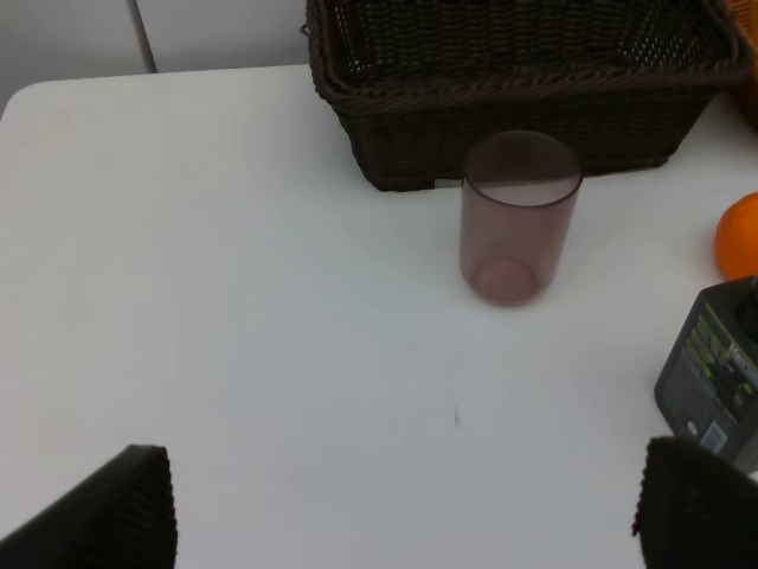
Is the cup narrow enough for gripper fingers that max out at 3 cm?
No
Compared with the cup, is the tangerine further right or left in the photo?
right
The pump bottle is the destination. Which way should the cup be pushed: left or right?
right
